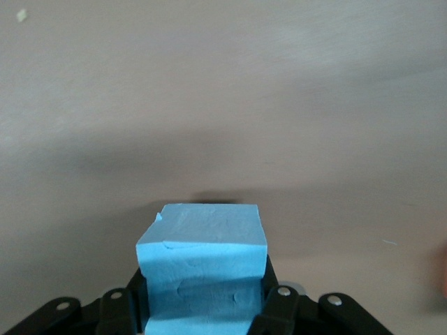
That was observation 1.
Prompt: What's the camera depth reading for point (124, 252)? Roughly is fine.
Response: approximately 0.22 m

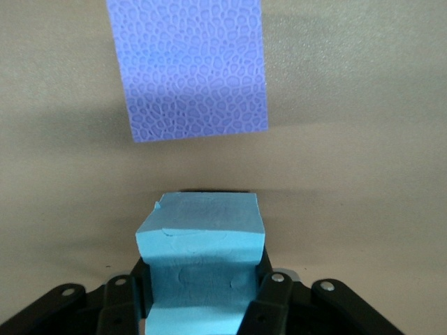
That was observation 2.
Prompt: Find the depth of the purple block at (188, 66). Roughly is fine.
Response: approximately 0.10 m

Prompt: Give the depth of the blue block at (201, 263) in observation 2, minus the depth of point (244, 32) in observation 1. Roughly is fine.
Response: -0.05 m

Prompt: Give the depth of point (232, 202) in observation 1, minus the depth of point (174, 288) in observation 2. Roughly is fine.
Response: 0.08 m

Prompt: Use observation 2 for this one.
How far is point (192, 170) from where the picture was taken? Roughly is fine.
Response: approximately 0.17 m

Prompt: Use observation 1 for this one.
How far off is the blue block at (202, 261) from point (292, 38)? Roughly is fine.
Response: approximately 0.15 m

